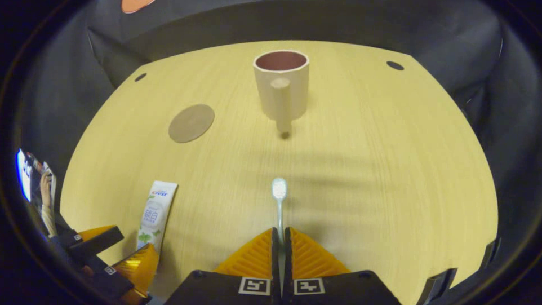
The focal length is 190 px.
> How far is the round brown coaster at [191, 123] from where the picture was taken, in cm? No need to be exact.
approximately 30 centimetres
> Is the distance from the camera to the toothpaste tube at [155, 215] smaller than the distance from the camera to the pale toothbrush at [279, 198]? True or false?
false
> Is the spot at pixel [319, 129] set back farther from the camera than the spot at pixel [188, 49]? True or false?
false
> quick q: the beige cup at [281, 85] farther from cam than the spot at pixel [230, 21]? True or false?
false
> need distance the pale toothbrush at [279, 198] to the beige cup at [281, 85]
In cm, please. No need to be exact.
approximately 13 centimetres
